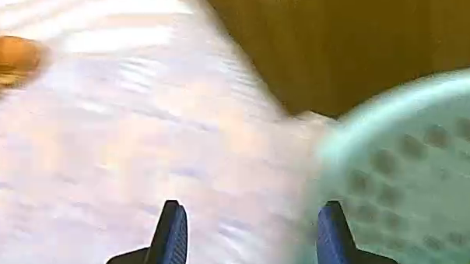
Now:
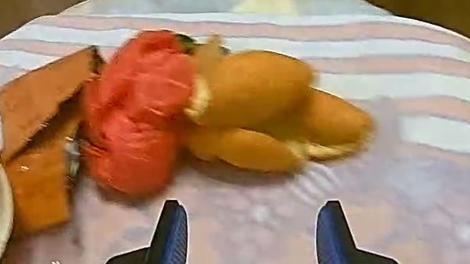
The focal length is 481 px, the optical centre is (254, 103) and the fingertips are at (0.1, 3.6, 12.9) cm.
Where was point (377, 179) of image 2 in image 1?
[41, 87]
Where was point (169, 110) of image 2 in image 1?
out of view
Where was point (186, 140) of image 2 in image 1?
out of view
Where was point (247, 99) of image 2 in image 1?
out of view
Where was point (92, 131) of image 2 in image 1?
out of view
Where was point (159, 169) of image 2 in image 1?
out of view
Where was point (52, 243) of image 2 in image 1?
out of view
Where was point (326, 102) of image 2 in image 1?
[7, 41]
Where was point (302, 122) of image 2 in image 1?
out of view
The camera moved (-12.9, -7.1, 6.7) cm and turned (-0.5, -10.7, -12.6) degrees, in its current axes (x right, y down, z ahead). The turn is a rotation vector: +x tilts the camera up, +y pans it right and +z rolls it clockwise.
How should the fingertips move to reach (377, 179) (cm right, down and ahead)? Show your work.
In image 1: (41, 87)
Lens distortion: too large to triangulate
Estimated depth ≈ 22.2 cm
Right of the camera ≈ 5.8 cm
Down from the camera ≈ 3.6 cm
From the fingertips = (right, down, depth) - fingertips = (5.8, 3.6, 22.2) - (0.1, 3.6, 12.9) = (5.7, 0.0, 9.3) cm
Between the fingers? no
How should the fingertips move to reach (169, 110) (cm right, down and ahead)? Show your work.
In image 1: out of view, so can't triangulate
Estimated depth ≈ 22.2 cm
Right of the camera = (x - centre x) · depth / focal length = (169 - 254) · 22.2 / 481 = -3.9 cm
Down from the camera = (y - centre y) · depth / focal length = (110 - 103) · 22.2 / 481 = 0.3 cm
From the fingertips = (right, down, depth) - fingertips = (-3.9, 0.3, 22.2) - (0.1, 3.6, 12.9) = (-4.0, -3.3, 9.3) cm
Between the fingers? no
